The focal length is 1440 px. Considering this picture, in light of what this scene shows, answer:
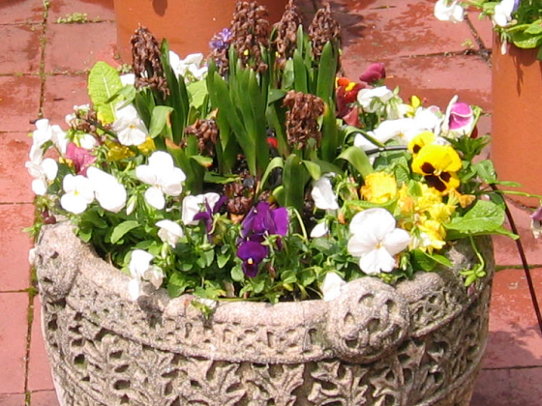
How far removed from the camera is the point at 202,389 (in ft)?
7.66

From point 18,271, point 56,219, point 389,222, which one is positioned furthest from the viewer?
point 18,271

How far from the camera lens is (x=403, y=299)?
7.48 feet

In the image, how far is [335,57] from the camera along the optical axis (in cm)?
255

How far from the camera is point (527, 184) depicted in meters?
4.02

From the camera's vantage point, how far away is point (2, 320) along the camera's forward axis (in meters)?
3.57

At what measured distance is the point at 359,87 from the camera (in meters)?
2.68

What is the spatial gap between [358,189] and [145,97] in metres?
0.40

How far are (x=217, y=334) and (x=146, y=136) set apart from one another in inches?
14.8

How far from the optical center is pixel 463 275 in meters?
2.38

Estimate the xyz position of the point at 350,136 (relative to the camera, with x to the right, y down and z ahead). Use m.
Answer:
(0.14, -0.12, 2.59)

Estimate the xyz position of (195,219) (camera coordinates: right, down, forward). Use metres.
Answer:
(-0.12, 0.03, 2.35)

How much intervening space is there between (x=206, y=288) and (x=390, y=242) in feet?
1.02

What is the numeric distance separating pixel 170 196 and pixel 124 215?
91mm

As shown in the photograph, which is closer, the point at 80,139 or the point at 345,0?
the point at 80,139

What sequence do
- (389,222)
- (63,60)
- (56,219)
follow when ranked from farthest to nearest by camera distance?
(63,60) > (56,219) > (389,222)

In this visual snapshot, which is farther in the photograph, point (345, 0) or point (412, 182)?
point (345, 0)

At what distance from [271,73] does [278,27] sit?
0.10 m

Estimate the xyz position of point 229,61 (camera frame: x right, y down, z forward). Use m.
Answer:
(-0.07, -0.24, 2.48)

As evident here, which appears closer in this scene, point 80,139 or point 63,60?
point 80,139

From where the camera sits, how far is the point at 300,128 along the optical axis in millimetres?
2316

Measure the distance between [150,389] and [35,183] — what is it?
16.2 inches

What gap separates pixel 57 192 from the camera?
99.9 inches
